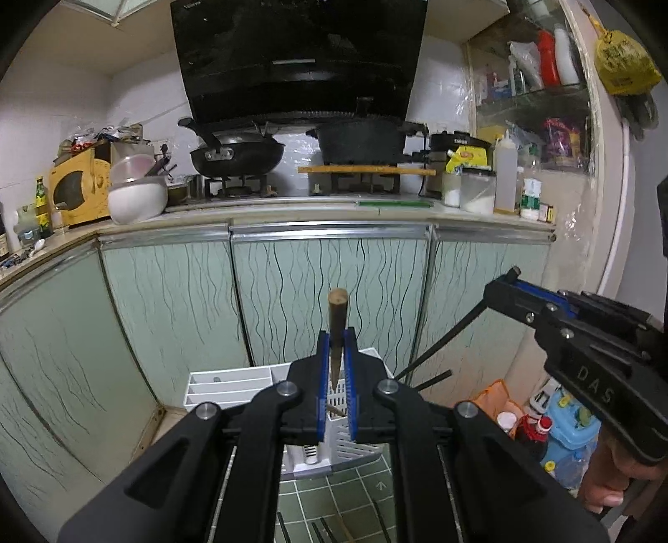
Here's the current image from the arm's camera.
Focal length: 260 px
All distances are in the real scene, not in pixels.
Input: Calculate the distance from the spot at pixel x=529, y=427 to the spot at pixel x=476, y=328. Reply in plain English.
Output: As the crow flies, the spot at pixel x=529, y=427 to the spot at pixel x=476, y=328 is 34.4 centimetres.
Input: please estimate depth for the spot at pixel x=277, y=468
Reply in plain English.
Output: The distance between the lens and the spot at pixel x=277, y=468 is 4.8 centimetres.
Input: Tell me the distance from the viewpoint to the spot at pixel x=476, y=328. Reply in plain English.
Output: The range from the camera to the spot at pixel x=476, y=328 is 64.4 centimetres.
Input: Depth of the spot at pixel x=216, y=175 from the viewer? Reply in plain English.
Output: The spot at pixel x=216, y=175 has a depth from the camera of 69.2 centimetres.
